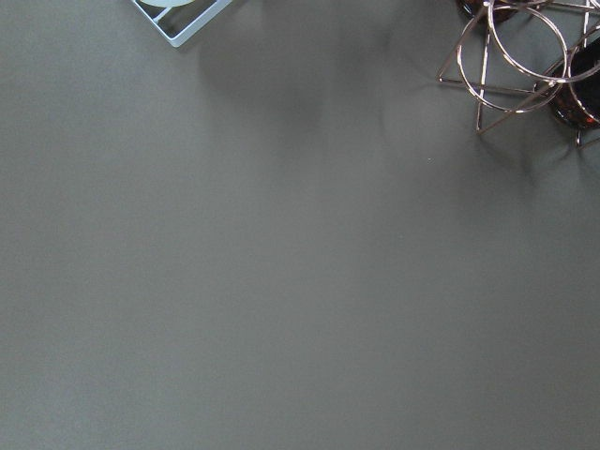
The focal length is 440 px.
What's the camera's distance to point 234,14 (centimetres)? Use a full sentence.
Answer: From where the picture was taken, point 234,14 is about 40 centimetres away.
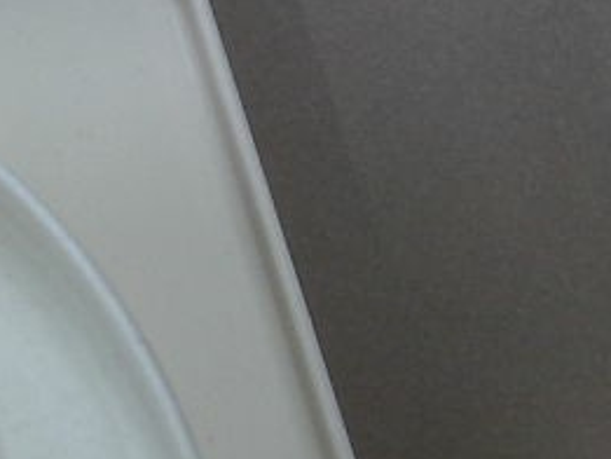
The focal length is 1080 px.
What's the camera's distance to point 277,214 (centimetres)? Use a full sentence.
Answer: From where the picture was taken, point 277,214 is about 23 centimetres away.
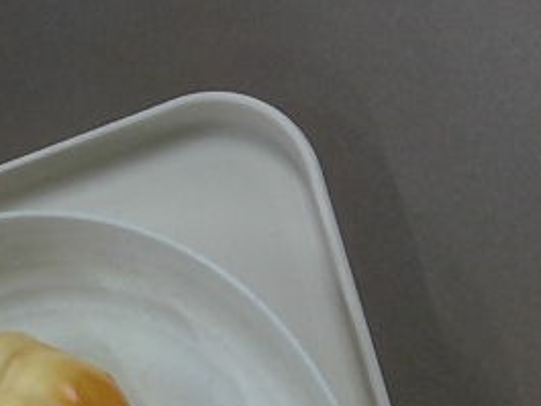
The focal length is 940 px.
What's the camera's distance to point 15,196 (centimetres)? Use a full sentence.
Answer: From where the picture was taken, point 15,196 is about 30 centimetres away.
